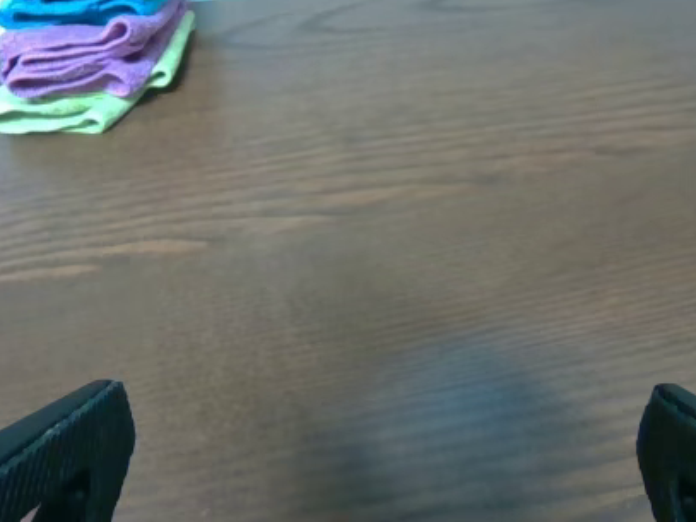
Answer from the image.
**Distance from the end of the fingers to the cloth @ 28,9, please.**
43.7 cm.

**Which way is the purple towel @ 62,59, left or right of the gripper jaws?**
Left.

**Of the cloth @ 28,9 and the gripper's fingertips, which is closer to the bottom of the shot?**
The gripper's fingertips.

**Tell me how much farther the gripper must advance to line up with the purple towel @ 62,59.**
33.7 cm.

